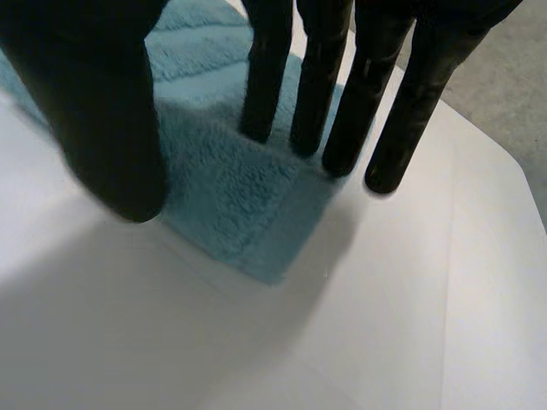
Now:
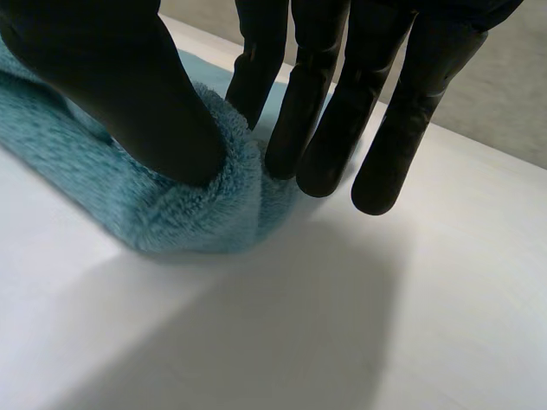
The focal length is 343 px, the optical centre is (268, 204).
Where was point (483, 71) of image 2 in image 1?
out of view
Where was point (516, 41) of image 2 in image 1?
out of view
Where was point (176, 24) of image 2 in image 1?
out of view
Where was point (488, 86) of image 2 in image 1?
out of view
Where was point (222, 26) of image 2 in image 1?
out of view
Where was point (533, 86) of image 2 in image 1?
out of view
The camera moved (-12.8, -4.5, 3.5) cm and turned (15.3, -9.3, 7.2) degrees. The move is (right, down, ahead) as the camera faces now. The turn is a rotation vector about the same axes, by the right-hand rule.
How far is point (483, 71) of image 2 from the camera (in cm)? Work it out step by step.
Same point in image 1: out of view, so can't triangulate
Depth by eye ~ 51.1 cm
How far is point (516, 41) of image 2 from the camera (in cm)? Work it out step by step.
Same point in image 1: out of view, so can't triangulate
Depth by eye ~ 48.1 cm
